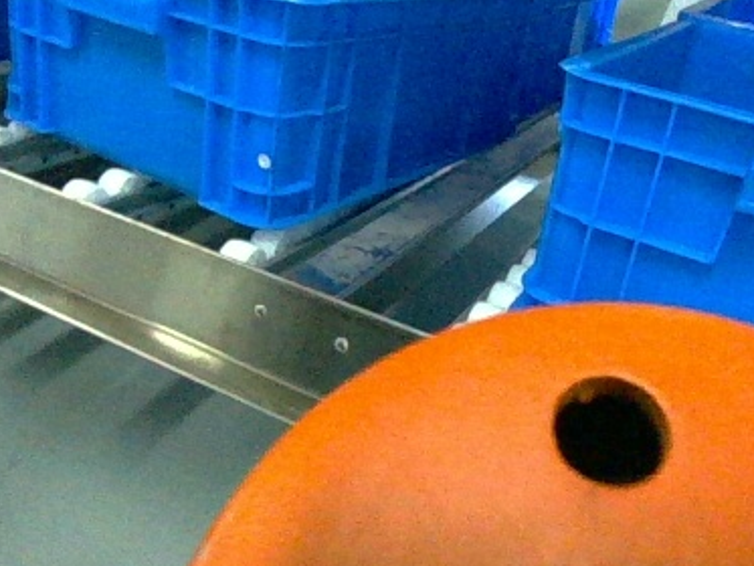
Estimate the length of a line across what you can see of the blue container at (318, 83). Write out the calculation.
Real size ≈ 50.8 cm
Endpoints: (14, 68), (531, 95)
Apparent size = √((531 - 14)² + (95 - 68)²) = 518 px
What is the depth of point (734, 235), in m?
0.413
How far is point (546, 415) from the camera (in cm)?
7.5
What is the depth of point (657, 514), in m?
0.068
